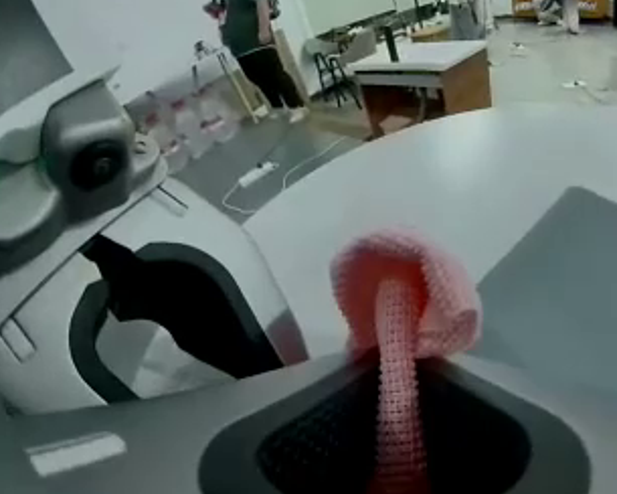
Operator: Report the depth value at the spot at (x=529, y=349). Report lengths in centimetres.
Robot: It's about 10.0 centimetres away.
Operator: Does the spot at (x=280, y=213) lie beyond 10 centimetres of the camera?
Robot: yep
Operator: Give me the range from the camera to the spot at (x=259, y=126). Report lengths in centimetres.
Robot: It's about 283.4 centimetres away.
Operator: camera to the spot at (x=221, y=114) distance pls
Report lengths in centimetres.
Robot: Somewhere near 280.9 centimetres.
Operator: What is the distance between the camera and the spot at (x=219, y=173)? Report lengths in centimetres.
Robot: Somewhere near 241.9 centimetres.
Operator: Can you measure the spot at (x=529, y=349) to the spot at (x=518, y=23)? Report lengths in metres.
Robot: They're about 6.349 metres apart.
